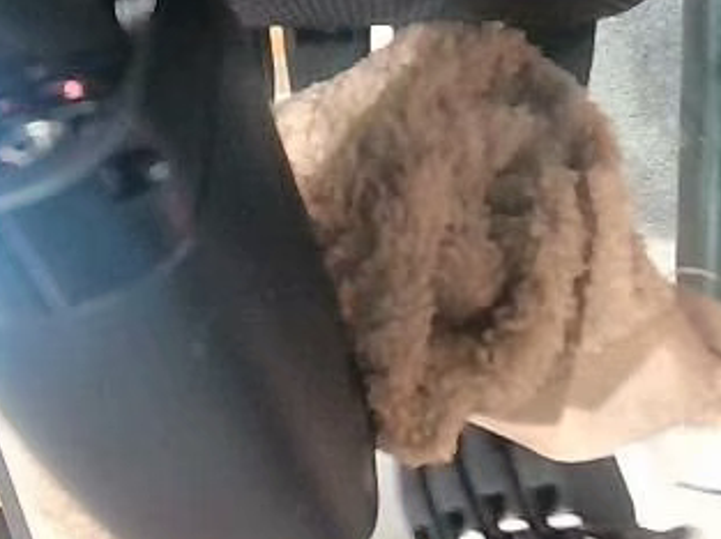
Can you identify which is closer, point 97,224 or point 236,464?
point 97,224

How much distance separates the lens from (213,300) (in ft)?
0.22

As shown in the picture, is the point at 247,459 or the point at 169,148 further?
the point at 247,459

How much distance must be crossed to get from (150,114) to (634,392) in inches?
3.10

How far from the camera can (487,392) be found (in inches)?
3.49

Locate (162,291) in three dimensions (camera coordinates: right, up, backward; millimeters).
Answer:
(-18, -2, -63)

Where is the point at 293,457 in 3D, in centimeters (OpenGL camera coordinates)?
(-0.8, -2.2, -8.3)

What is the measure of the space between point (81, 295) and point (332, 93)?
0.04m

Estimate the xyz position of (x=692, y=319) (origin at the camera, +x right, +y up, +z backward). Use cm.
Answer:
(5.1, -0.7, -10.7)

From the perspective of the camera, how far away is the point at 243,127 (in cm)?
6.7

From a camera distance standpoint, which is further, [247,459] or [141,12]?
[247,459]

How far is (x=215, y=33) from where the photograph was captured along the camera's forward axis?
6.4 cm

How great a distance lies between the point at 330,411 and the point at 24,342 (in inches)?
1.40

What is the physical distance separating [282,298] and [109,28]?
31 mm

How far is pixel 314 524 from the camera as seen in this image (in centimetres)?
9.1

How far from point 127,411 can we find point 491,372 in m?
0.04

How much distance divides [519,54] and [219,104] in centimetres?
4.0

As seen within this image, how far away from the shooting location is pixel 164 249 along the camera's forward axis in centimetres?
6.0

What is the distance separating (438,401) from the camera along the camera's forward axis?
89 mm

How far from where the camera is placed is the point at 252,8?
0.12m

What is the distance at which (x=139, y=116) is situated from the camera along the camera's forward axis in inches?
2.14
